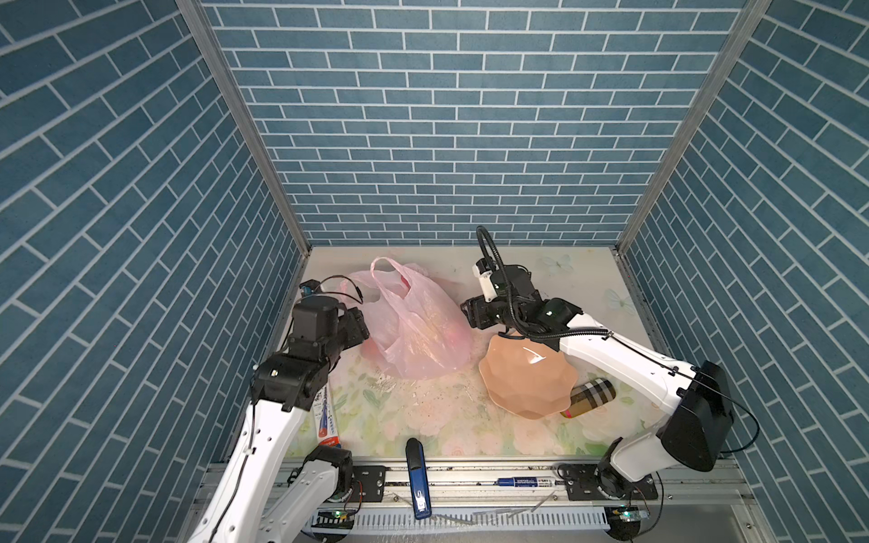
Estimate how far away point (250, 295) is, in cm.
93.7
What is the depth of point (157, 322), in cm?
63.8
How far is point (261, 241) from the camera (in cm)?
99.5
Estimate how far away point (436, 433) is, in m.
0.827
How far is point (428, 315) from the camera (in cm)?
85.9
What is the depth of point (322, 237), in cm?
124.3
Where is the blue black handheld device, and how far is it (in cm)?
(415, 455), 77.4 cm
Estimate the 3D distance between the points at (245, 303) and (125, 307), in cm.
34.4
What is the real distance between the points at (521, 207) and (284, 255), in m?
0.824
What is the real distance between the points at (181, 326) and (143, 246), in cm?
18.2
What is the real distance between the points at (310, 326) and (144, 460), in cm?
45.0
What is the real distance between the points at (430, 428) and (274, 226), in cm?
78.3
